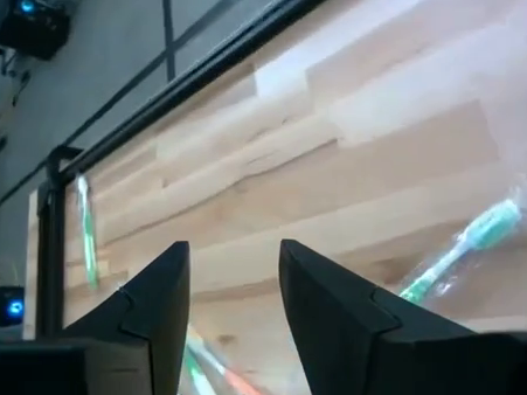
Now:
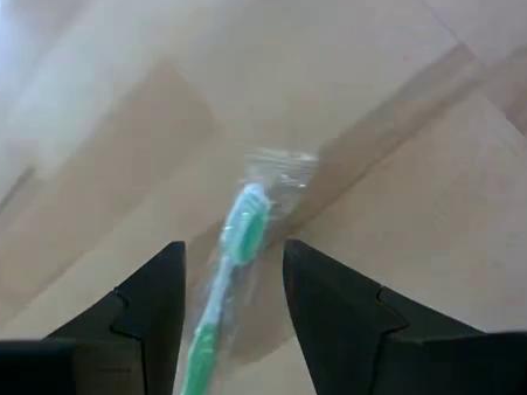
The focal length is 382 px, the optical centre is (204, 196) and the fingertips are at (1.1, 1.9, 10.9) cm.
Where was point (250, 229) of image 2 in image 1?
[497, 229]
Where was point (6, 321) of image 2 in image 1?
[269, 228]
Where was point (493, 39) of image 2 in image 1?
out of view
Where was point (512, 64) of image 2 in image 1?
out of view
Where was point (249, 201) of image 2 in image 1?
[504, 210]
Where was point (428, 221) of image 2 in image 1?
out of view
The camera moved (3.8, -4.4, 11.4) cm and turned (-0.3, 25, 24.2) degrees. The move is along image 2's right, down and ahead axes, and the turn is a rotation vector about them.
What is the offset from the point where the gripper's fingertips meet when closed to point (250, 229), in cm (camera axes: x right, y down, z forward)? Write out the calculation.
Match in image 1: (497, 229)
Lens distortion: small
Corrected for the turn = (497, 229) rotated by (0.3, -25, -24.2) degrees = (283, 152)
Disparity in y = 152 - 229 = -77 px
Pixels from centre = 152 - 196 = -44 px
Depth = (focal length * move down - pixels from centre * move ahead) / disparity = (382 * (-4.4) - (-44) * 11.4) / (-77) = (-1680.8 - (-501.6)) / (-77) = -1179.2 / (-77) = 15.3 cm
Right of the camera = (x - centre x) * depth / focal length = (250 - 204) * 15.3 / 382 = 1.8 cm
Down from the camera = (y - centre y) * depth / focal length = (229 - 196) * 15.3 / 382 = 1.3 cm
From the fingertips = (right, down, depth) - fingertips = (1.8, 1.3, 15.3) - (1.1, 1.9, 10.9) = (0.7, -0.6, 4.4) cm
Between the fingers? no
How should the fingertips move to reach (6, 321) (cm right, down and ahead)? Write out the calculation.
Match in image 1: (269, 228)
Lens distortion: small
Corrected for the turn = (269, 228) rotated by (0.3, -25, -24.2) degrees = (112, 232)
Disparity in x = 112 - 6 = 106 px
Pixels from centre = 112 - 204 = -92 px
Depth = (focal length * move right - pixels from centre * move ahead) / disparity = (382 * 3.8 - (-92) * 11.4) / 106 = (1451.6 - (-1048.8)) / 106 = 2500.4 / 106 = 23.6 cm
Right of the camera ≈ -12.4 cm
Down from the camera ≈ 7.9 cm
From the fingertips = (right, down, depth) - fingertips = (-12.4, 7.9, 23.6) - (1.1, 1.9, 10.9) = (-13.5, 6.0, 12.7) cm
Between the fingers? no
